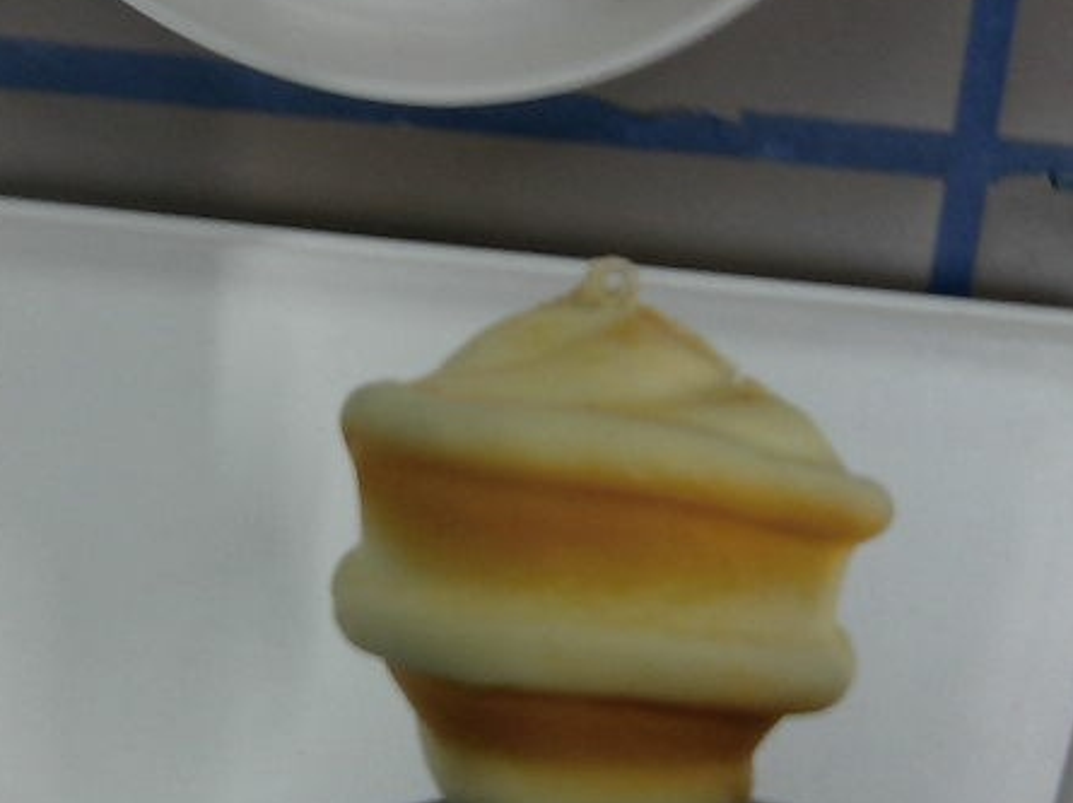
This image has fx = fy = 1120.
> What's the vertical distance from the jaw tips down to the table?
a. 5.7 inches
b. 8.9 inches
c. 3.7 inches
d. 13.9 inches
c
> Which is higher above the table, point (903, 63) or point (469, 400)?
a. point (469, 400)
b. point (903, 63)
a
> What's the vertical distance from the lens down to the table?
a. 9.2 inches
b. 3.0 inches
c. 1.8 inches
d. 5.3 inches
a
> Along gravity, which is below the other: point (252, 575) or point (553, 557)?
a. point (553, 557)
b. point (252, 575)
b
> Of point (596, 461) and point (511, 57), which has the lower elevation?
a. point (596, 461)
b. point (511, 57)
b
